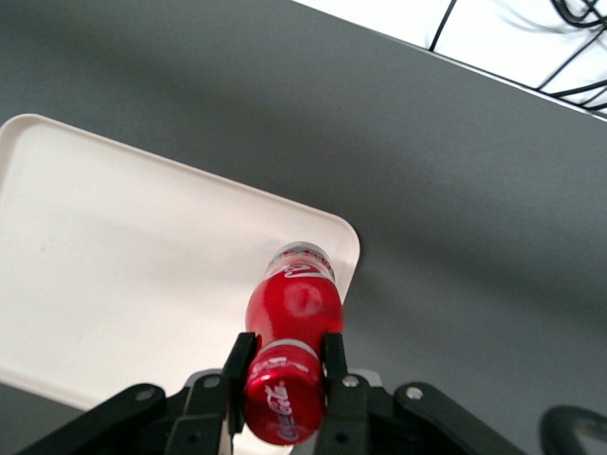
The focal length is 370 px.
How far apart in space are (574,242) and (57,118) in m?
0.53

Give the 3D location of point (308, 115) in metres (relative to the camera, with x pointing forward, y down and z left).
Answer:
(0.358, -0.111, -0.001)

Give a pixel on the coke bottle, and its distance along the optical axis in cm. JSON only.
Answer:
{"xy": [289, 354], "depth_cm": 11.5}

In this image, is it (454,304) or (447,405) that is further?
(454,304)

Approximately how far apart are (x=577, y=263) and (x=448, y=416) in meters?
0.36

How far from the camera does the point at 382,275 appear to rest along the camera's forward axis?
1.197 ft

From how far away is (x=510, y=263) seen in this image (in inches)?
14.38

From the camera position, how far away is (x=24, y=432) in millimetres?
369

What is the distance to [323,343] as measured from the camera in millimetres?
142

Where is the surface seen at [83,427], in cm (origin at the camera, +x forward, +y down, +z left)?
(9.1, 5.1, 5.6)

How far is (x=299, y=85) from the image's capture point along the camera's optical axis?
35.7 centimetres

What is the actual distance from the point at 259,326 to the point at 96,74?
1.119ft

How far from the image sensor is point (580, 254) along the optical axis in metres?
0.37

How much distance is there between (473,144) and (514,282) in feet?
0.48

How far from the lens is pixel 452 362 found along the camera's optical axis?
1.209ft

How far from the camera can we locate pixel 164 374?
0.37 meters

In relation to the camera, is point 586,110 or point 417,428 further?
point 586,110
